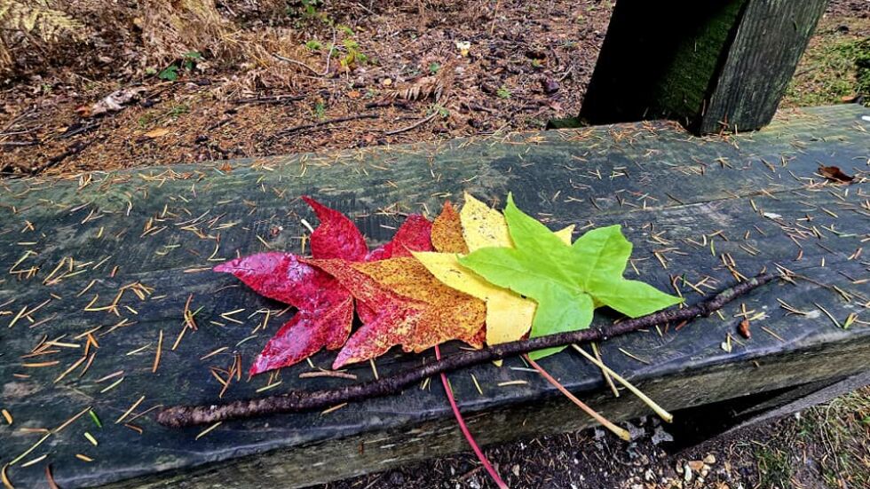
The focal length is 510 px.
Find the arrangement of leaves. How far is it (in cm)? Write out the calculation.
Pixel: (442, 283)
Endpoints: (215, 269), (676, 297)
Apparent span = √((676 − 215)² + (297 − 269)²) = 462 px
Real span ≈ 27.2 cm
Depth = focal length × real span ÷ apparent span = 510 × 27.2 ÷ 462 = 30.0 cm
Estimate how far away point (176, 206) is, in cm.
40.3
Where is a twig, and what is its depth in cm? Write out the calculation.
Pixel: (437, 367)
Endpoints: (166, 425), (770, 279)
Apparent span = √((770 − 166)² + (425 − 279)²) = 621 px
Real span ≈ 32.2 cm
Depth = focal length × real span ÷ apparent span = 510 × 32.2 ÷ 621 = 26.4 cm
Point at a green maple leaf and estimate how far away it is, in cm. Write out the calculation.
Pixel: (566, 274)
Endpoints: (462, 258), (680, 301)
Apparent span = √((680 − 462)² + (301 − 258)²) = 222 px
Real span ≈ 13.1 cm
Depth = focal length × real span ÷ apparent span = 510 × 13.1 ÷ 222 = 30.1 cm
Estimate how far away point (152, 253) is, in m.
0.358
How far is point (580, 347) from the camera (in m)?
0.290
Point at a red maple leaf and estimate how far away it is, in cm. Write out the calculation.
Pixel: (319, 285)
Endpoints: (251, 365), (422, 216)
Apparent span = √((422 − 251)² + (365 − 216)²) = 227 px
Real span ≈ 13.7 cm
Depth = focal length × real span ÷ apparent span = 510 × 13.7 ÷ 227 = 30.8 cm
